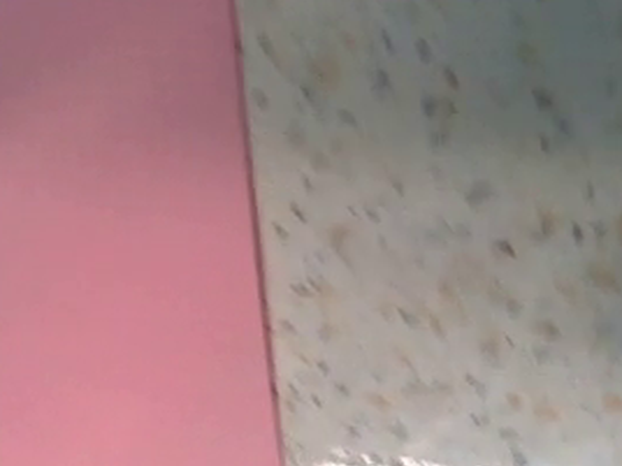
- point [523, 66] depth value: 4.7 in.
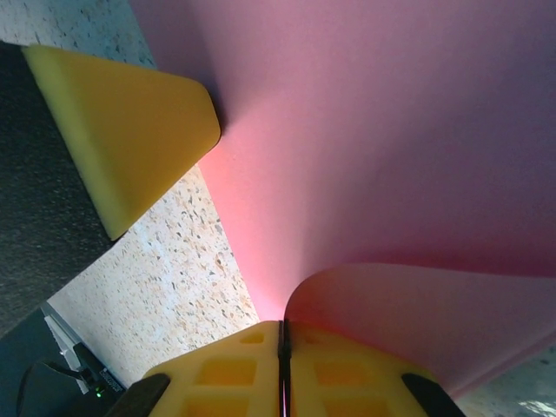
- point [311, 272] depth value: 3.6 in.
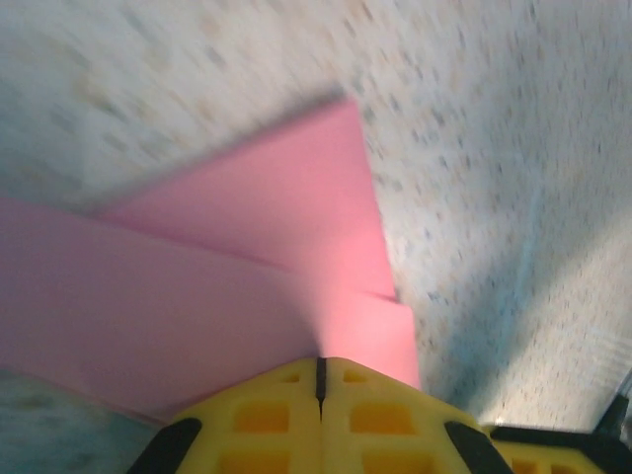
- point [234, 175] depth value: 2.7 in.
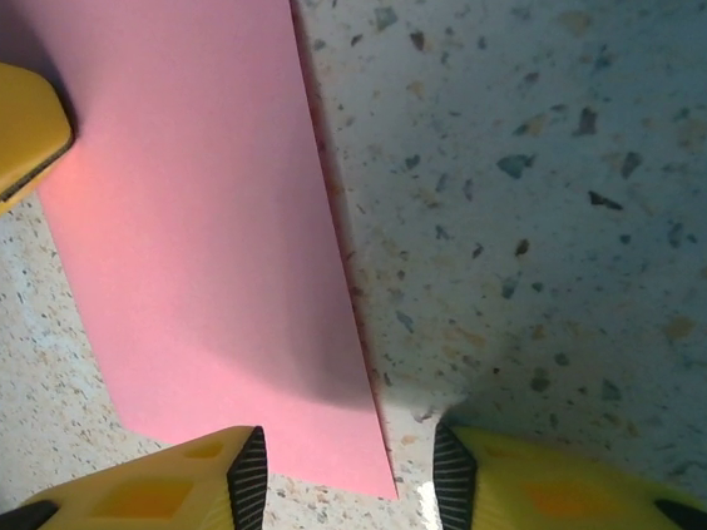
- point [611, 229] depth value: 2.5 in.
